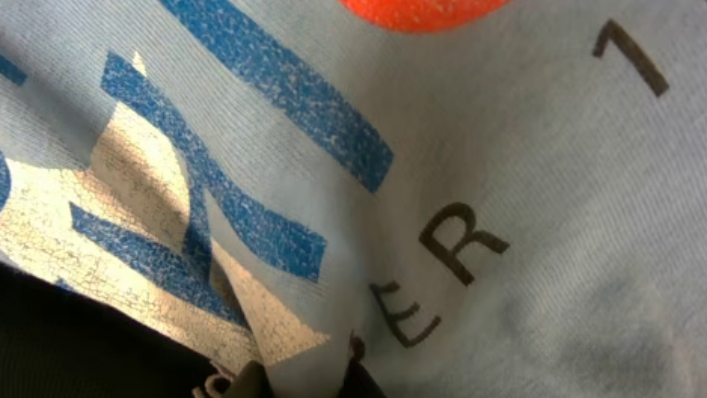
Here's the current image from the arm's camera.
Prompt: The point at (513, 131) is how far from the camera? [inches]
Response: 3in.

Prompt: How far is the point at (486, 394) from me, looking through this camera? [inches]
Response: 4in.

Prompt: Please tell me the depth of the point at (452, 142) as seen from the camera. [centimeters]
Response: 9cm.

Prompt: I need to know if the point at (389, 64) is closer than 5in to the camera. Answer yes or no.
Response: Yes.

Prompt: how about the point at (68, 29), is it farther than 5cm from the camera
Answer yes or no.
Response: Yes.

